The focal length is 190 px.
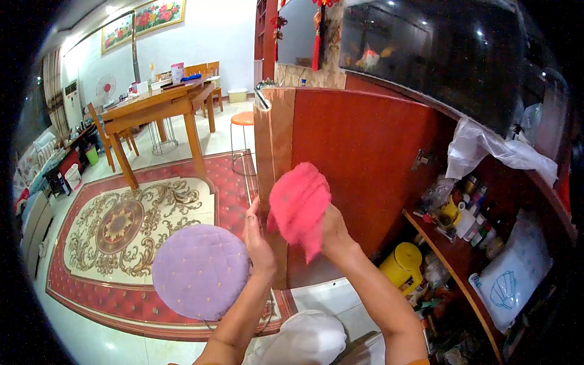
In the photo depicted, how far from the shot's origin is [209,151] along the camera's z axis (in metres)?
1.601

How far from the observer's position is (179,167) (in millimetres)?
1306

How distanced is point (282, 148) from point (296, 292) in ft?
2.207

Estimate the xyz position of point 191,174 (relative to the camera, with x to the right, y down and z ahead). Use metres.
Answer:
(-0.825, -0.051, 1.269)

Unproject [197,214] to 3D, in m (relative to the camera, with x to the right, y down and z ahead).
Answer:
(-0.624, 0.204, 1.013)

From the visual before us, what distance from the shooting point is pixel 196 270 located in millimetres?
368

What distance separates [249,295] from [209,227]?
273mm

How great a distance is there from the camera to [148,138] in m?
1.403

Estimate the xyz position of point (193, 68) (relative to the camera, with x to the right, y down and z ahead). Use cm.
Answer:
(-137.1, -145.6, 181.2)

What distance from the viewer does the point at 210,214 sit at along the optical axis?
1.036m

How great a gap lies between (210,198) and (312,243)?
104.7cm

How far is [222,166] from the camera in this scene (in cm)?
138.1

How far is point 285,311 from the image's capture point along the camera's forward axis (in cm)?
64.8

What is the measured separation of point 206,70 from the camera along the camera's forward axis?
198.3 cm

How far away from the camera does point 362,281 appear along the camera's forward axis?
0.288 m

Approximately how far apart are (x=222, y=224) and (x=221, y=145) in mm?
1028
